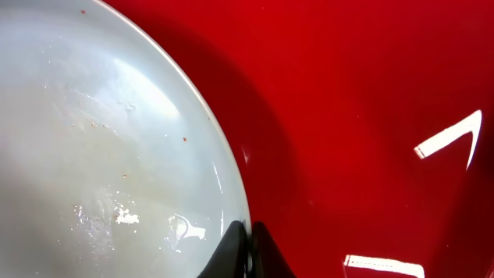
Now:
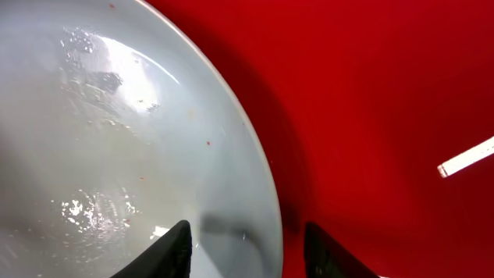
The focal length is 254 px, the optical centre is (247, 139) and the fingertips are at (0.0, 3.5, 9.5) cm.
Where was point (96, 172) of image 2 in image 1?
[83, 173]
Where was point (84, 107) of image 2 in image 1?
[67, 110]
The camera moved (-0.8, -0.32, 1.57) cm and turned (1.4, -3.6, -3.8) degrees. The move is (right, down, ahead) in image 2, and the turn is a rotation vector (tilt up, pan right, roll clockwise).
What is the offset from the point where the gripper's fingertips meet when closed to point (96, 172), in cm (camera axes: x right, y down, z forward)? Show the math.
Same point in image 1: (83, 173)
Lens distortion: small
Corrected for the turn = (83, 173) rotated by (-1.4, 3.6, 3.8) degrees = (102, 168)
Disparity in x = 102 - 96 = 6 px, too small to triangulate
Depth: about 11.1 cm
Right of the camera = (x - centre x) * depth / focal length = (96 - 247) * 11.1 / 254 = -6.6 cm
Down from the camera = (y - centre y) * depth / focal length = (172 - 139) * 11.1 / 254 = 1.4 cm
From the fingertips = (right, down, depth) - fingertips = (-6.6, 1.4, 11.1) - (0.0, 3.5, 9.5) = (-6.6, -2.1, 1.6) cm
Between the fingers? no
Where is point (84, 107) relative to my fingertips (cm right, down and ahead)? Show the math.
Same point in image 1: (67, 110)
Lens distortion: small
Corrected for the turn = (67, 110) rotated by (-1.4, 3.6, 3.8) degrees = (92, 106)
Disparity in x = 92 - 84 = 8 px, too small to triangulate
Depth: about 10.6 cm
Right of the camera = (x - centre x) * depth / focal length = (84 - 247) * 10.6 / 254 = -6.8 cm
Down from the camera = (y - centre y) * depth / focal length = (107 - 139) * 10.6 / 254 = -1.3 cm
From the fingertips = (right, down, depth) - fingertips = (-6.8, -1.3, 10.6) - (0.0, 3.5, 9.5) = (-6.8, -4.8, 1.1) cm
Between the fingers? no
